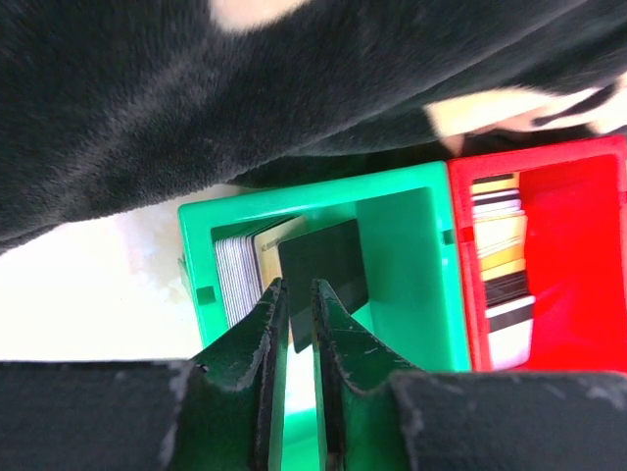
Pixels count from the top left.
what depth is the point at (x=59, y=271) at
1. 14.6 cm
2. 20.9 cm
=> 2
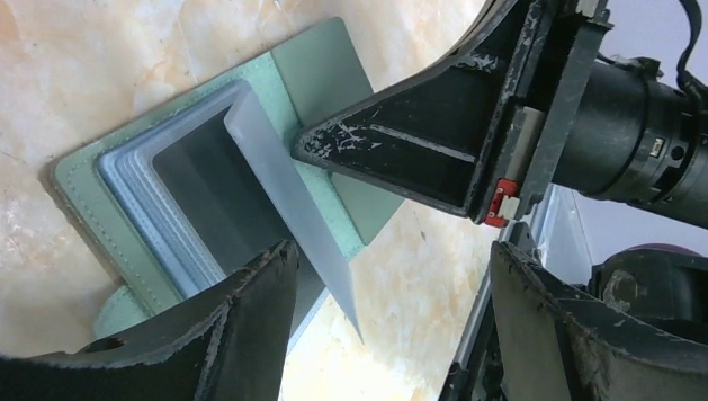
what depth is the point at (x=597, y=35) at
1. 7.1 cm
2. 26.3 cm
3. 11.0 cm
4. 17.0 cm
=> 4
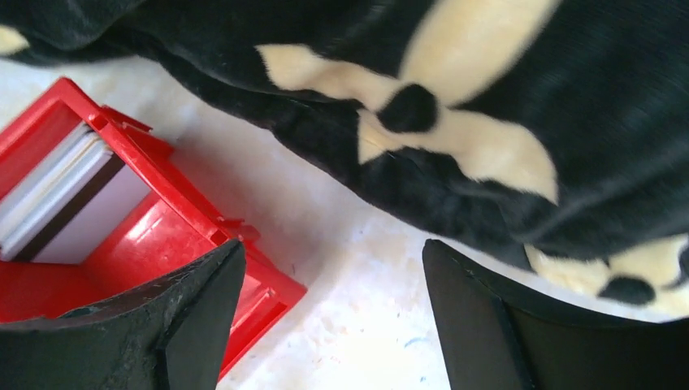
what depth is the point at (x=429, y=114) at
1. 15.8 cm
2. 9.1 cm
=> 1
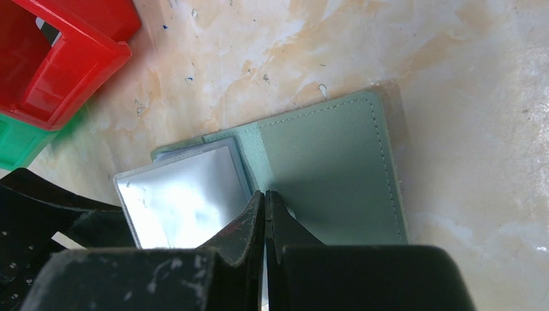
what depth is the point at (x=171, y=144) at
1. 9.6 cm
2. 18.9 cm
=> 2
